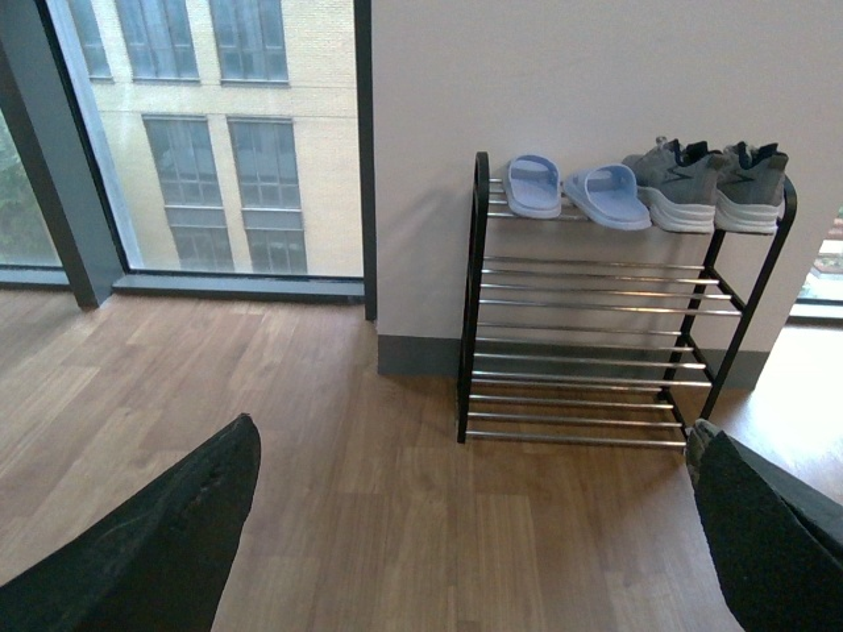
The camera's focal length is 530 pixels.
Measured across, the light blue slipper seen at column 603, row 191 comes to 0.091 metres.
